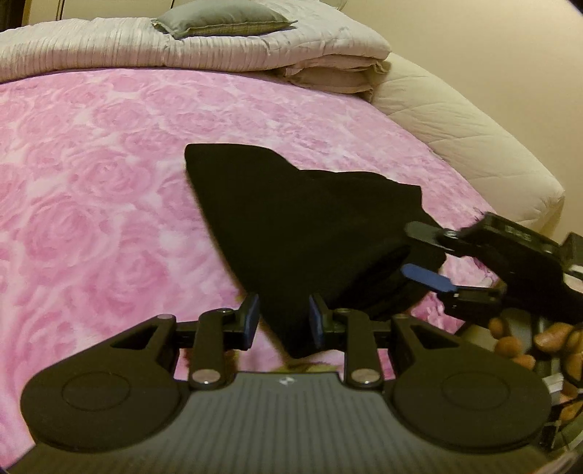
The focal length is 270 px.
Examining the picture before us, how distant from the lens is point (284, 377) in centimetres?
6.2

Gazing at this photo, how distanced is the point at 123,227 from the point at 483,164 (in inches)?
37.18

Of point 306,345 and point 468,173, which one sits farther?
point 468,173

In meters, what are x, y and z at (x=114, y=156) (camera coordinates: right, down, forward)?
(-0.211, -0.099, 0.272)

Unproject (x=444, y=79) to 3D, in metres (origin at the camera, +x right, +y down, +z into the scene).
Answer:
(0.622, -0.628, 0.819)

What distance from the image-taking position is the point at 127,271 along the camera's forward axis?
18.9 centimetres

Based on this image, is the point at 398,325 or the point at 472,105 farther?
the point at 472,105

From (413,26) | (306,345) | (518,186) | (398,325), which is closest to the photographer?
(398,325)

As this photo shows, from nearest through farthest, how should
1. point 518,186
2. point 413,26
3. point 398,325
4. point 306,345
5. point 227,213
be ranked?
1. point 398,325
2. point 306,345
3. point 227,213
4. point 518,186
5. point 413,26

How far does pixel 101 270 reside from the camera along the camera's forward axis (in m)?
0.18

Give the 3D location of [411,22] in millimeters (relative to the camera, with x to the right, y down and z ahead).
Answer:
(542, -943, 823)

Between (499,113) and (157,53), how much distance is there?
3.664 feet

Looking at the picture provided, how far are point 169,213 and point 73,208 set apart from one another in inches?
4.04

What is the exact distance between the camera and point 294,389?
0.06 meters

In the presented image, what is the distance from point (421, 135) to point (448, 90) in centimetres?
20.9

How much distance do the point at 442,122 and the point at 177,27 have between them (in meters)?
0.87

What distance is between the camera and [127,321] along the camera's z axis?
0.536ft

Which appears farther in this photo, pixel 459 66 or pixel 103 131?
pixel 459 66

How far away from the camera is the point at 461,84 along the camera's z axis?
0.78 metres

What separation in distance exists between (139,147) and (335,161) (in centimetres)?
31.4

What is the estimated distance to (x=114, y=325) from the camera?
0.516 ft

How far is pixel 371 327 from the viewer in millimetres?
88

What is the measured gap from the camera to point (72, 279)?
16.0 cm
